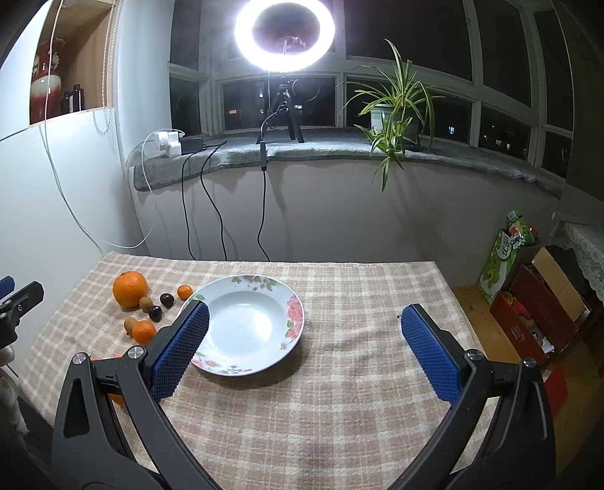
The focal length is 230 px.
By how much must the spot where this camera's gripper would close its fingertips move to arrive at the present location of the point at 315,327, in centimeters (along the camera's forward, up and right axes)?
(18.3, -9.0, 1.5)

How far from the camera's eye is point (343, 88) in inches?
41.16

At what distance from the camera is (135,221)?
609 millimetres

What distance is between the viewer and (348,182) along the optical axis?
54.0 centimetres

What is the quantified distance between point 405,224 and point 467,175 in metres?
0.235

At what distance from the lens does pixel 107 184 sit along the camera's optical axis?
46.8cm

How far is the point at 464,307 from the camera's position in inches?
24.30

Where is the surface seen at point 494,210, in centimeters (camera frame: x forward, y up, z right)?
(54.4, 8.5, 60.0)

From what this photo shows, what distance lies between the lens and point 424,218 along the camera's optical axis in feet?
1.893

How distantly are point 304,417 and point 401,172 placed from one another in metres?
0.537

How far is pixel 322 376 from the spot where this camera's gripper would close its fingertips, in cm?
17.2

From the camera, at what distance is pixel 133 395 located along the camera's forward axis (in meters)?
0.042

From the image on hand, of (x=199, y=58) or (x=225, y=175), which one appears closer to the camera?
(x=225, y=175)

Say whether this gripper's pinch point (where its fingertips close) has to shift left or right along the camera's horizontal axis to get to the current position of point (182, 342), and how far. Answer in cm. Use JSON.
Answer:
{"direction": "left", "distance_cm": 5.0}

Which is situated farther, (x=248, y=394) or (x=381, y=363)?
(x=381, y=363)

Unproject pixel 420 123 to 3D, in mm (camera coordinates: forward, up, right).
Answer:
(473, 284, 290)

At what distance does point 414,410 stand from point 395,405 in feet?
0.079

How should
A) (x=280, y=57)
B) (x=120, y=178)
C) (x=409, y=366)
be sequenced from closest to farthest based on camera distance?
(x=409, y=366)
(x=280, y=57)
(x=120, y=178)

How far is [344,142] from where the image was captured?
593 mm

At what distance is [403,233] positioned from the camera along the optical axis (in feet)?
1.979

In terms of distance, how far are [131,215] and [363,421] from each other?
77.9 centimetres

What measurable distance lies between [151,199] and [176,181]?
12.6 cm

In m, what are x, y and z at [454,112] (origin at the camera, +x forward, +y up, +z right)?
(1.065, 0.785, 0.942)

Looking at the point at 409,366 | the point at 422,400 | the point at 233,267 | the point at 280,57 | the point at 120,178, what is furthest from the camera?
the point at 120,178

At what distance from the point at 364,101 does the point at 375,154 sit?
0.804 m

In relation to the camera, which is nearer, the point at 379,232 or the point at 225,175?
the point at 225,175

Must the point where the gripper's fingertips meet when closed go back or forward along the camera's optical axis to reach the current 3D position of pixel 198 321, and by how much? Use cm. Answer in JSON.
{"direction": "back", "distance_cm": 3.5}
